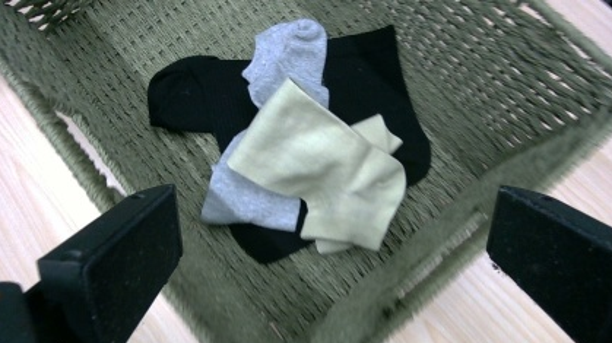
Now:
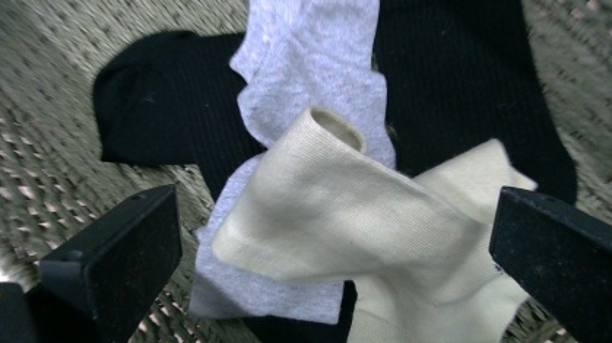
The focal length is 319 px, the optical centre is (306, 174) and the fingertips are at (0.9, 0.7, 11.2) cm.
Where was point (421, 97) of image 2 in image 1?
[347, 101]
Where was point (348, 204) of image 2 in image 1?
[303, 129]
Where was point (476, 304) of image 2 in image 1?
[372, 201]
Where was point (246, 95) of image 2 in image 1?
[252, 85]
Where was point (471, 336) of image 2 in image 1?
[369, 222]
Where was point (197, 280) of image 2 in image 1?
[209, 195]
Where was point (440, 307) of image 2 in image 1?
[351, 195]
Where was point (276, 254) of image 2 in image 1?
[264, 163]
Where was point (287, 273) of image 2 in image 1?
[268, 178]
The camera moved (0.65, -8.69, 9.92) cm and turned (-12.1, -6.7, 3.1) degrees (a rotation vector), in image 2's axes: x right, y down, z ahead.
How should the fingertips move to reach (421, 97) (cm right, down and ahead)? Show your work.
Match in image 1: (347, 101)
Lens distortion: small
Corrected for the turn = (347, 101) rotated by (12.1, 6.7, -3.1) degrees = (384, 19)
Disparity in y = 19 - 97 = -78 px
Pixels from centre = 19 - 174 = -155 px
Depth = (focal length × move down - pixels from centre × move ahead) / disparity = (319 × (-8.69) - (-155) × 9.92) / (-78) = (-2772.11 - (-1537.6)) / (-78) = -1234.51 / (-78) = 15.8 cm
Right of the camera = (x - centre x) × depth / focal length = (421 - 306) × 15.8 / 319 = 5.7 cm
Down from the camera = (y - centre y) × depth / focal length = (97 - 174) × 15.8 / 319 = -3.8 cm
From the fingertips = (right, down, depth) - fingertips = (5.7, -3.8, 15.8) - (0.9, 0.7, 11.2) = (4.8, -4.5, 4.6) cm
Between the fingers? no
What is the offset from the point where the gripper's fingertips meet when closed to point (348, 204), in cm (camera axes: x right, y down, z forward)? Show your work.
Match in image 1: (303, 129)
Lens distortion: small
Corrected for the turn = (303, 129) rotated by (12.1, 6.7, -3.1) degrees = (337, 56)
Disparity in y = 56 - 204 = -148 px
Pixels from centre = 56 - 174 = -118 px
Depth = (focal length × move down - pixels from centre × move ahead) / disparity = (319 × (-8.69) - (-118) × 9.92) / (-148) = (-2772.11 - (-1170.56)) / (-148) = -1601.55 / (-148) = 10.8 cm
Right of the camera = (x - centre x) × depth / focal length = (348 - 306) × 10.8 / 319 = 1.4 cm
Down from the camera = (y - centre y) × depth / focal length = (204 - 174) × 10.8 / 319 = 1.0 cm
From the fingertips = (right, down, depth) - fingertips = (1.4, 1.0, 10.8) - (0.9, 0.7, 11.2) = (0.5, 0.3, -0.4) cm
Between the fingers? yes
